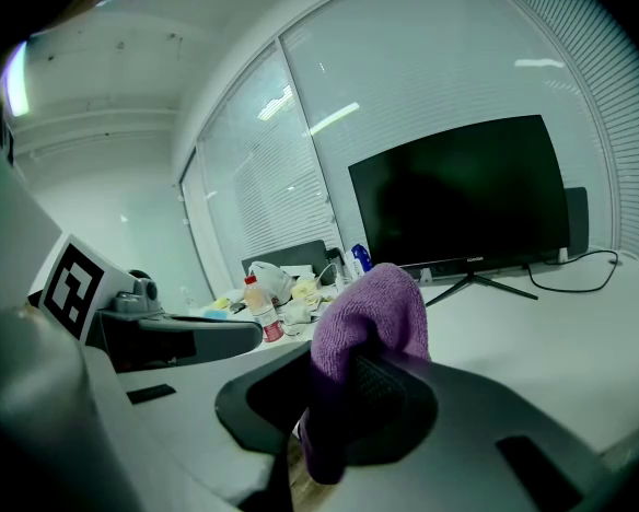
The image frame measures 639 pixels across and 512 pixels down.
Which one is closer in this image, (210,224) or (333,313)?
(333,313)

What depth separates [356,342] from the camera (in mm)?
79

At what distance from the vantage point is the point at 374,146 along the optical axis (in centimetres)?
56.4

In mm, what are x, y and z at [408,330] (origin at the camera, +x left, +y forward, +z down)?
(-53, 86, 45)

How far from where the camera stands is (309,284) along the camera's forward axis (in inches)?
30.82

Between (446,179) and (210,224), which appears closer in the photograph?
(446,179)

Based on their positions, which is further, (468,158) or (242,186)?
(242,186)

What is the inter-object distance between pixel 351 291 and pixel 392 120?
72.0 centimetres

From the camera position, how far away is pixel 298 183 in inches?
31.56

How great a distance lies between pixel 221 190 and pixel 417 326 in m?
1.588

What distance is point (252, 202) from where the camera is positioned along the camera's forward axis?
1.056 meters

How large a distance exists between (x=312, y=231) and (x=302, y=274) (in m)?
0.219

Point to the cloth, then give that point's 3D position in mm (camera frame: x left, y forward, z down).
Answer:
(371, 305), at (-27, 83, 27)

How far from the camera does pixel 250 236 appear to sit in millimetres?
1166

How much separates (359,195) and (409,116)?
385 mm

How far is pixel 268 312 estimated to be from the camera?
1.423 feet

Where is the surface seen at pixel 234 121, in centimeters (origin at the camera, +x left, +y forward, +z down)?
(64.0, 97.0, -98.4)

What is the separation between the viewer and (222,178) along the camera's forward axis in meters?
1.210
